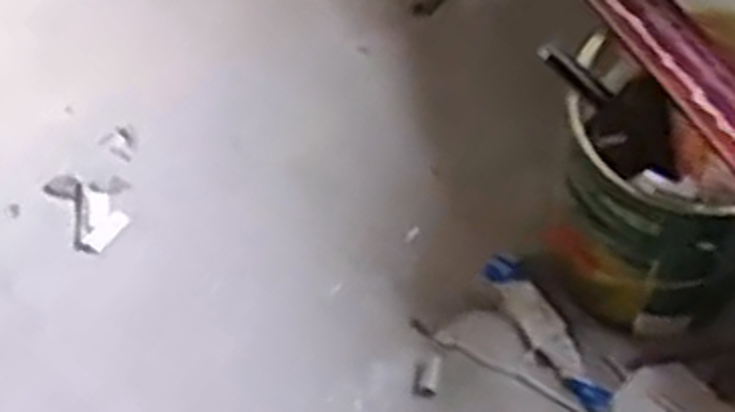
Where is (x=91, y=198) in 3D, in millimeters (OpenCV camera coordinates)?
(-399, -9, 1823)

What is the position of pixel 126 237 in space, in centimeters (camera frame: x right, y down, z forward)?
(-34.4, 4.6, 178.7)

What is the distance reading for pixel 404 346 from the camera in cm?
168.1

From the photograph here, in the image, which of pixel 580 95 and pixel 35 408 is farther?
pixel 35 408

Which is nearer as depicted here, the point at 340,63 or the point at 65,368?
the point at 65,368

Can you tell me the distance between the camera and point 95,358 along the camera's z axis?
1.66m

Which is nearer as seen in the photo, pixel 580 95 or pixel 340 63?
pixel 580 95

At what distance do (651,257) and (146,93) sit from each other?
33.38 inches

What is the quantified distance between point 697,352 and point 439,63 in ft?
2.19

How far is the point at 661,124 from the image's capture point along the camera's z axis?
152.5 cm

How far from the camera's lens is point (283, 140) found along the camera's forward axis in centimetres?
189.4

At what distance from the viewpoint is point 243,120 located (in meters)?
1.92

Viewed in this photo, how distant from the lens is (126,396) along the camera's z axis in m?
1.62

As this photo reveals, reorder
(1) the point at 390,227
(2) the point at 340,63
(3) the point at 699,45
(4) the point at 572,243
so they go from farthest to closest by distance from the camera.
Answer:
(2) the point at 340,63
(1) the point at 390,227
(4) the point at 572,243
(3) the point at 699,45

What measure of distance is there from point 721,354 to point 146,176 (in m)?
0.86

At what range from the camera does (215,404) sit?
161.5cm

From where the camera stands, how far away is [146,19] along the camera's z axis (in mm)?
2051

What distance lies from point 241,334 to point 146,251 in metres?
0.20

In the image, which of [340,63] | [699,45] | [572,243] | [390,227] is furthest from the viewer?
[340,63]

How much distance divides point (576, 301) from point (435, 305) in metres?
0.20

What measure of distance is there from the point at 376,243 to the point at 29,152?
0.54 m

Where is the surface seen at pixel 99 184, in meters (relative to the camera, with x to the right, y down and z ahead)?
(-0.391, -0.029, 1.840)

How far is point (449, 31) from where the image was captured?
2.05 m
